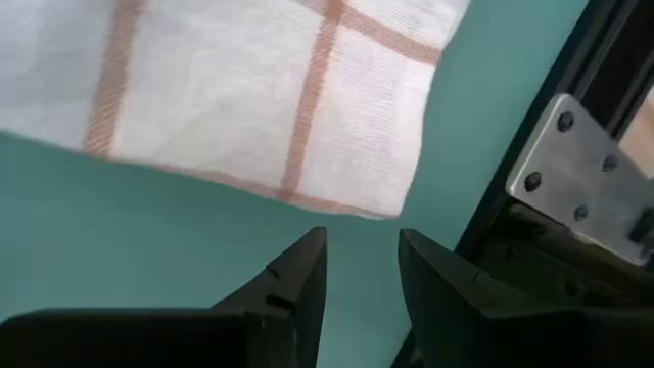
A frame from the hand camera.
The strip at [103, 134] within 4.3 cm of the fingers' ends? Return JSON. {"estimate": false}
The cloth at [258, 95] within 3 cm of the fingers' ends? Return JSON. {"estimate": false}
